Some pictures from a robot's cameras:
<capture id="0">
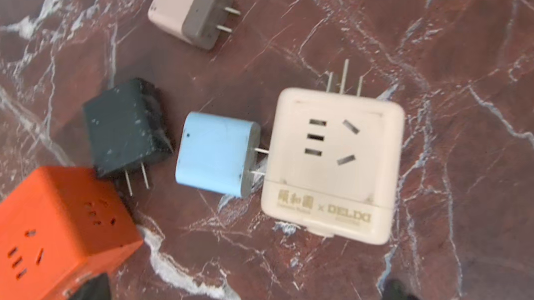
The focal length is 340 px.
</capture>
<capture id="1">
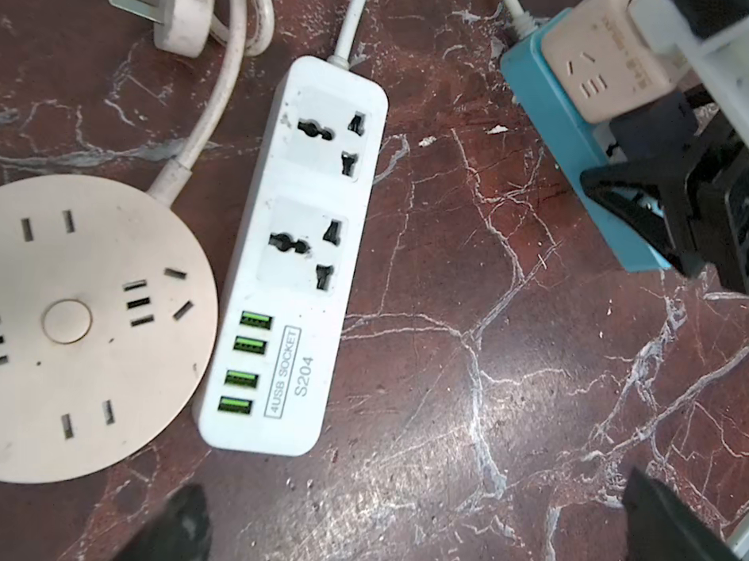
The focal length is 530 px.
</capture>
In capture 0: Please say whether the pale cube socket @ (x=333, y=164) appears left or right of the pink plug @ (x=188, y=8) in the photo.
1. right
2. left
1
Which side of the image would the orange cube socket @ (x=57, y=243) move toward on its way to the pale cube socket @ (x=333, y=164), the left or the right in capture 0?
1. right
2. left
1
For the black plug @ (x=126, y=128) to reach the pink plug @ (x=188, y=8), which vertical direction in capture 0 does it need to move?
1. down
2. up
2
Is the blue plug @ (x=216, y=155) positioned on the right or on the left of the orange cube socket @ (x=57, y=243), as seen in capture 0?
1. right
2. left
1
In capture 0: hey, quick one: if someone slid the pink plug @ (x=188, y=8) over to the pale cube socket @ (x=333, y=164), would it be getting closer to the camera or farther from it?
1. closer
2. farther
1
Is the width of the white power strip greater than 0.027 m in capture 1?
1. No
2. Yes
2
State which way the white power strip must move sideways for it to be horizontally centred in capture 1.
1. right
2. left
1
